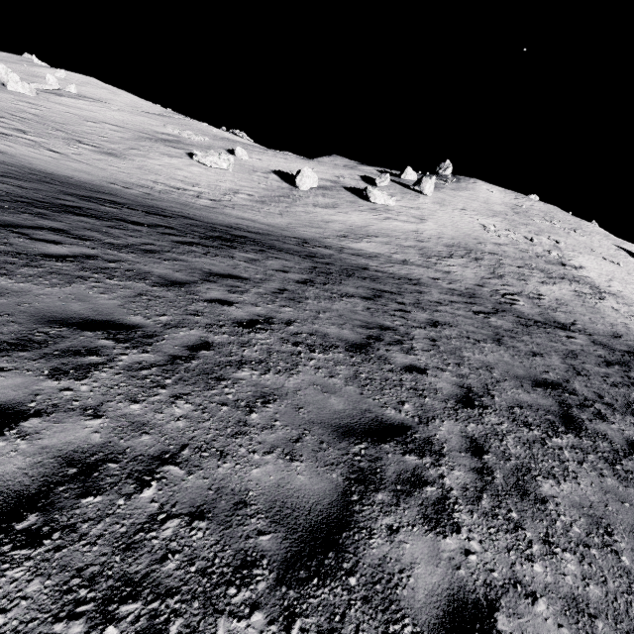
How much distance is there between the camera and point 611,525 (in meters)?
3.65

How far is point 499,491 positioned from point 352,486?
1.86 m

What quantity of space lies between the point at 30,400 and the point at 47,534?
145cm

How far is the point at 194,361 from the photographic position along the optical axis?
14.2 feet

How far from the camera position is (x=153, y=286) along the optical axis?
6273mm

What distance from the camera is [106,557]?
2039 millimetres

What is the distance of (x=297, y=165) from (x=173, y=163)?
1680cm

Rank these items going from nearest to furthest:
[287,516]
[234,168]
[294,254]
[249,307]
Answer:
1. [287,516]
2. [249,307]
3. [294,254]
4. [234,168]

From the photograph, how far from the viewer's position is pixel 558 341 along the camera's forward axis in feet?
38.7

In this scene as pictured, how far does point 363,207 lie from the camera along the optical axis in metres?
31.5

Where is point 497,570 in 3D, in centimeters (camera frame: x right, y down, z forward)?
(156, 218, 273)

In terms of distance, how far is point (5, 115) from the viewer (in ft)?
81.3

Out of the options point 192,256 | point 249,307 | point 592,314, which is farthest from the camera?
point 592,314

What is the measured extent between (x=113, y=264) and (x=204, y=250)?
3.63 meters

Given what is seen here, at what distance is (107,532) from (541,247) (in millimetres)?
45252

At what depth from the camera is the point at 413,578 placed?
2.47 meters

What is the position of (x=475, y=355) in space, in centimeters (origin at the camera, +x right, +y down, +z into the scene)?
(395, 95, 793)

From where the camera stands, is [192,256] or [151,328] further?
[192,256]

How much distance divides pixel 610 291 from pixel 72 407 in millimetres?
35665

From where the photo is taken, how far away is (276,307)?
7168mm

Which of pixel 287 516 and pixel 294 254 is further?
pixel 294 254

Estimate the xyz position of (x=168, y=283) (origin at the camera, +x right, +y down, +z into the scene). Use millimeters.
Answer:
(-3112, -697, 6660)

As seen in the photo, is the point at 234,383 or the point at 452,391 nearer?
the point at 234,383
